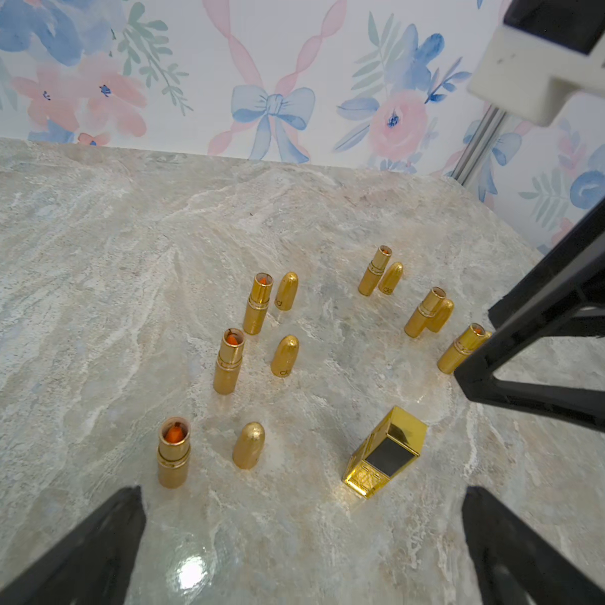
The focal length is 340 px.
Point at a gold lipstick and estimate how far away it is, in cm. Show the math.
Pixel: (376, 267)
Edges: (363, 294), (387, 246)
Apparent span = √((387 - 363)² + (294 - 246)²) = 54 px
Actual span ≈ 6.1 cm
Distance = focal length · actual span / apparent span = 340 · 6.1 / 54 = 38.4 cm
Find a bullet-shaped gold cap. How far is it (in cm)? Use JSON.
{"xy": [248, 448], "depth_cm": 22.7}
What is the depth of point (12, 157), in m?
0.395
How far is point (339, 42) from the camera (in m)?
0.527
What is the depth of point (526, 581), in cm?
6.9
